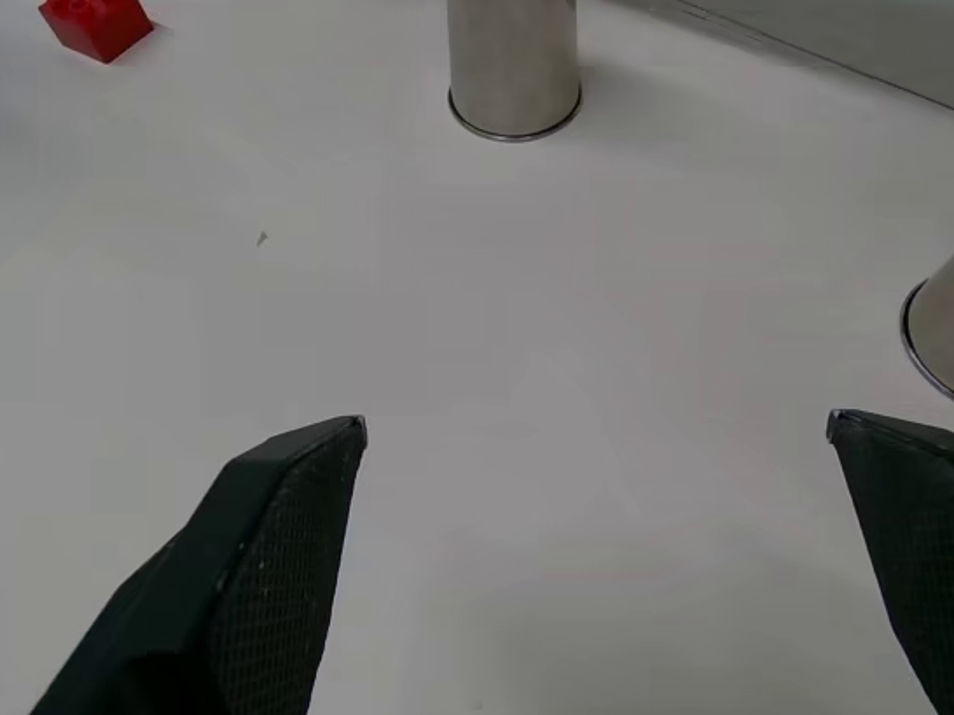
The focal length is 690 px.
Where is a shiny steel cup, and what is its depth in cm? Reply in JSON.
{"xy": [512, 2], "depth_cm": 25.3}
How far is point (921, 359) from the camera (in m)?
0.235
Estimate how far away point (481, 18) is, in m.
0.259
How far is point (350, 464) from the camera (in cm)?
9.7
